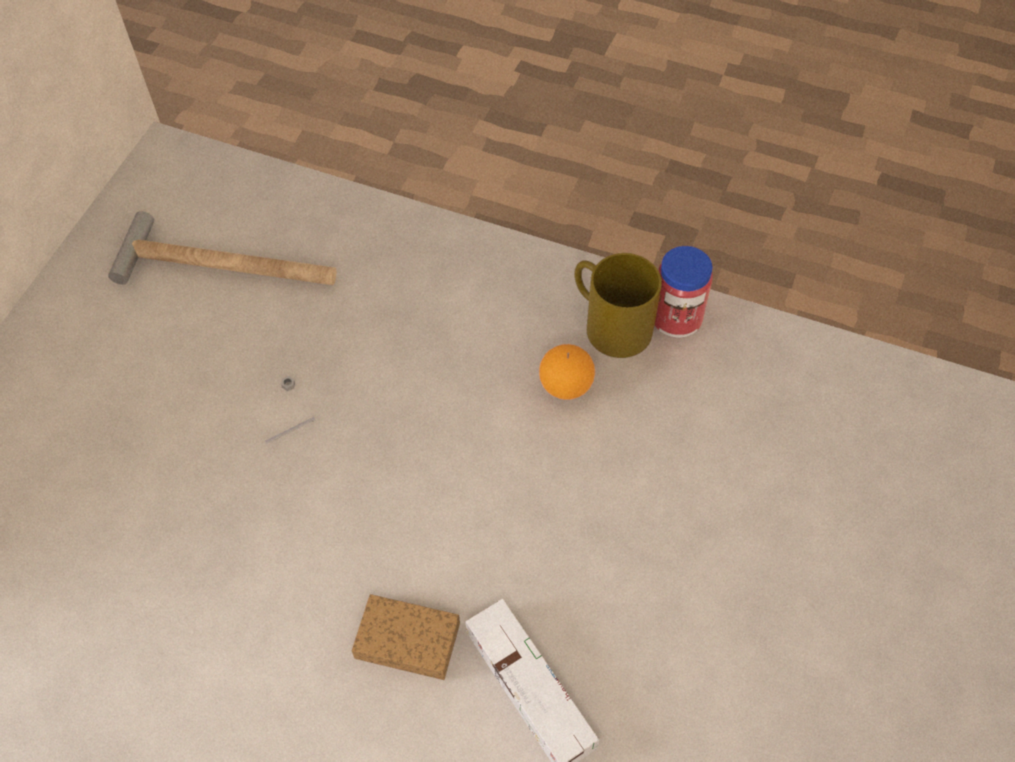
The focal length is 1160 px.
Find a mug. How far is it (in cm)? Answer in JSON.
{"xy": [622, 290], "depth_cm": 154.4}
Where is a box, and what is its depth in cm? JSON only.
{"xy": [406, 637], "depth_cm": 129.7}
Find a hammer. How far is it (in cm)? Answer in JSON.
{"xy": [206, 258], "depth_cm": 159.0}
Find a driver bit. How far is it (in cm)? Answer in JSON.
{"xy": [290, 430], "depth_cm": 146.8}
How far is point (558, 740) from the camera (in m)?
1.227
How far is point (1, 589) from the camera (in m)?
1.362
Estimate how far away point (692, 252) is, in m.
1.470
